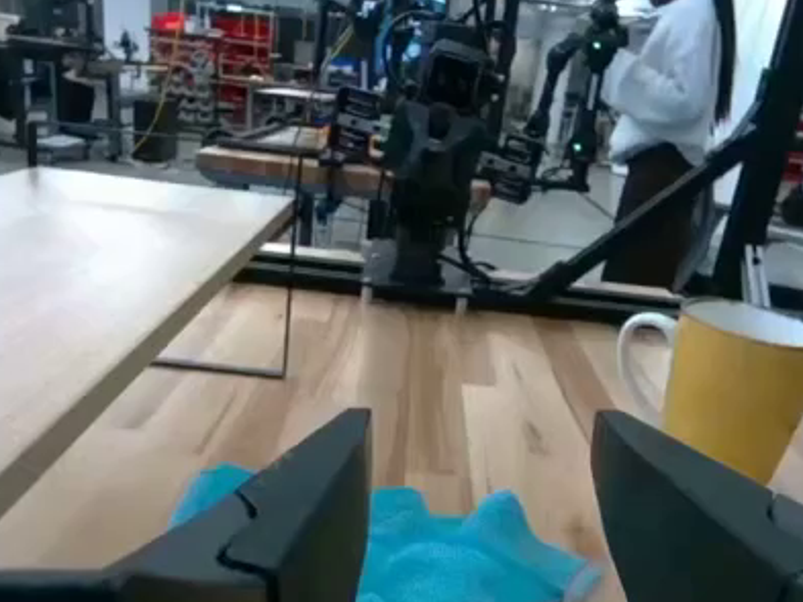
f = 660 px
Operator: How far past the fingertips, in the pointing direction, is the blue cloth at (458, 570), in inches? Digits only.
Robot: 6.3
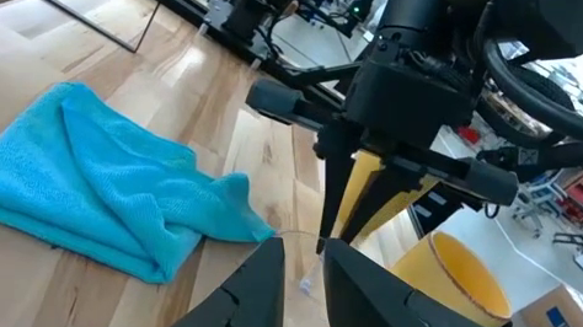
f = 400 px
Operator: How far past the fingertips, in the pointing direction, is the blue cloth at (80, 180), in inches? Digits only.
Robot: 6.3
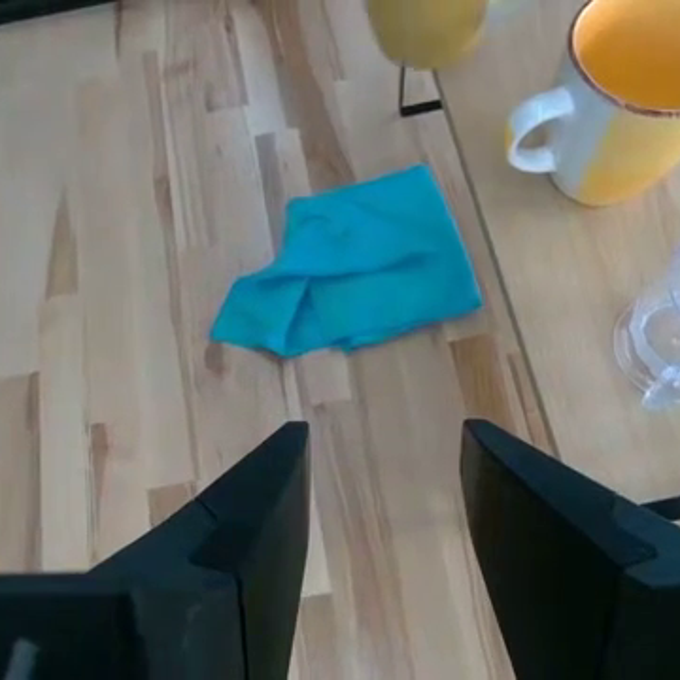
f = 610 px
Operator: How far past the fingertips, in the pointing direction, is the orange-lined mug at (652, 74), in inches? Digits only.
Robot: 10.7
